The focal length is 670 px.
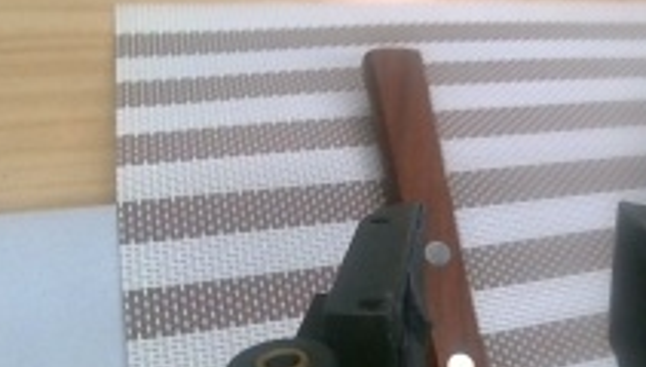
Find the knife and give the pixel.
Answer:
(442,341)

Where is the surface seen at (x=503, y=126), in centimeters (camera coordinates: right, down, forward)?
(5.2, -1.7, 18.9)

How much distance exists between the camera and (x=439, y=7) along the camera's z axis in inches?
8.98

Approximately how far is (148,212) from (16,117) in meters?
0.056

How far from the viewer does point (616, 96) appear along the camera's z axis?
7.96 inches

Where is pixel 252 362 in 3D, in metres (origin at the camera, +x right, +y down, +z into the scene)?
(-0.007, 0.020, 0.074)

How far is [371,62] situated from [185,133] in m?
0.052

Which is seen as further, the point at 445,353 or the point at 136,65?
the point at 136,65

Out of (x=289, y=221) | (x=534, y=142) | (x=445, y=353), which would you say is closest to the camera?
(x=445, y=353)

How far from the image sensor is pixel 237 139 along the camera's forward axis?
0.180 m

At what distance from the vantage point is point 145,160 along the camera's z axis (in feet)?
0.571

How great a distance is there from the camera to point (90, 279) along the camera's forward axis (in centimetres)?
15.5

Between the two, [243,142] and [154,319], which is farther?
[243,142]

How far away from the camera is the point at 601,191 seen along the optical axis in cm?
17.8

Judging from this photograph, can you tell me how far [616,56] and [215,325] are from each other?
0.159 metres

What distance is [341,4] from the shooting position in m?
0.225

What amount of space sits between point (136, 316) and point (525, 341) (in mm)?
89

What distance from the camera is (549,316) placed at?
0.517 feet
